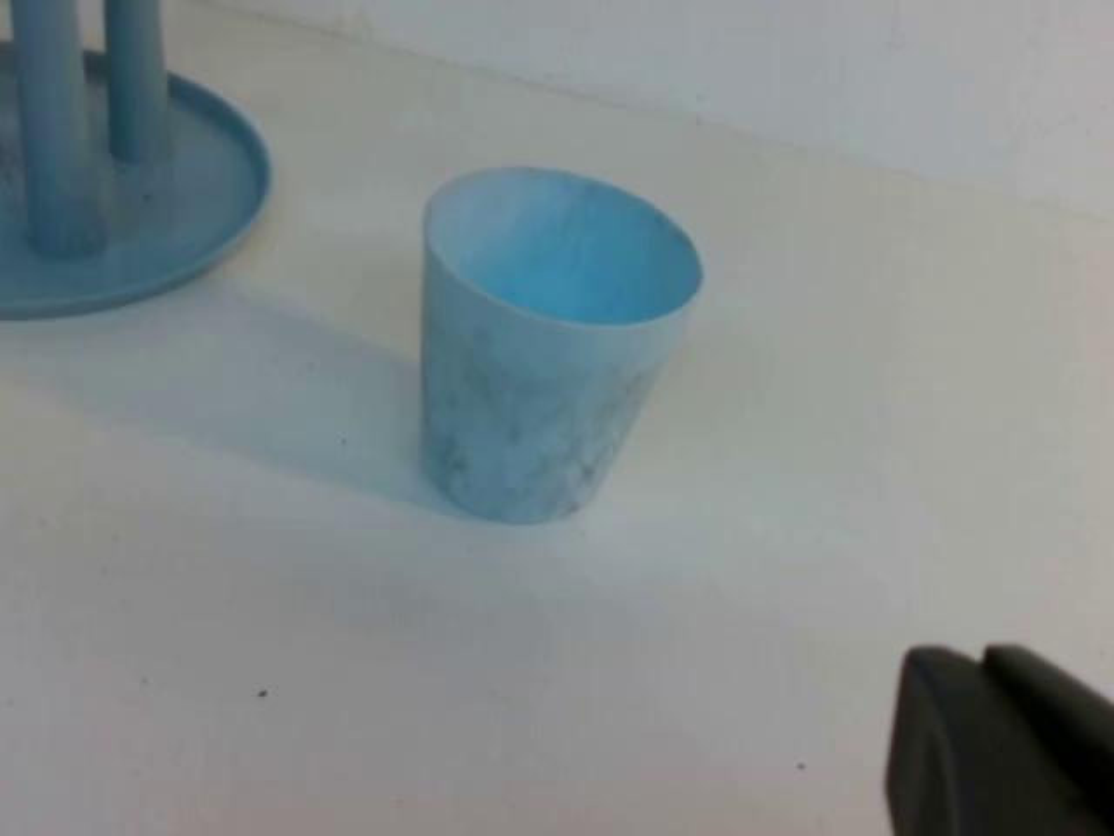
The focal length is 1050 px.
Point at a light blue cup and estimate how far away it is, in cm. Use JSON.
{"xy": [549, 338], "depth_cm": 25.9}
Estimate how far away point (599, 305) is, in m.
0.321
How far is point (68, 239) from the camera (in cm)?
36.6
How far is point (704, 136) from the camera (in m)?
0.563
